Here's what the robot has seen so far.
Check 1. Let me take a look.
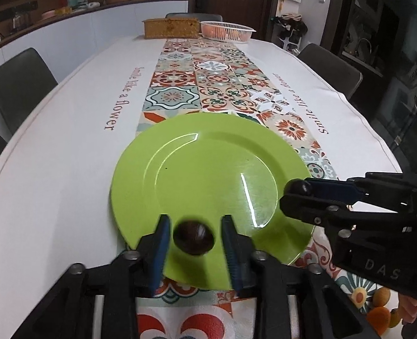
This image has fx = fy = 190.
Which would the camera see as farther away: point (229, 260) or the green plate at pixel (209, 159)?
green plate at pixel (209, 159)
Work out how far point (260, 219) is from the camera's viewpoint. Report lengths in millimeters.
180
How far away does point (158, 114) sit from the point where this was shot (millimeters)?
285
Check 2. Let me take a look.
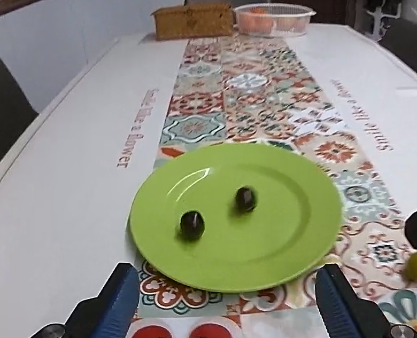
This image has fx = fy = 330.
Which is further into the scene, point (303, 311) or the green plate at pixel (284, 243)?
green plate at pixel (284, 243)
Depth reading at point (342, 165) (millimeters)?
404
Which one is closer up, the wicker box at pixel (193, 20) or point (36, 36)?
wicker box at pixel (193, 20)
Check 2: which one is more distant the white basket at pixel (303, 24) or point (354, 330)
white basket at pixel (303, 24)
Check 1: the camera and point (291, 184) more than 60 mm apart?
Yep
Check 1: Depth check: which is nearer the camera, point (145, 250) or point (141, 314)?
point (145, 250)
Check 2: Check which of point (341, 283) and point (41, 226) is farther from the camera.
point (41, 226)
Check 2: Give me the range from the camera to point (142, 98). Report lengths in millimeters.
632
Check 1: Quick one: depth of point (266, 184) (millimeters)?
208
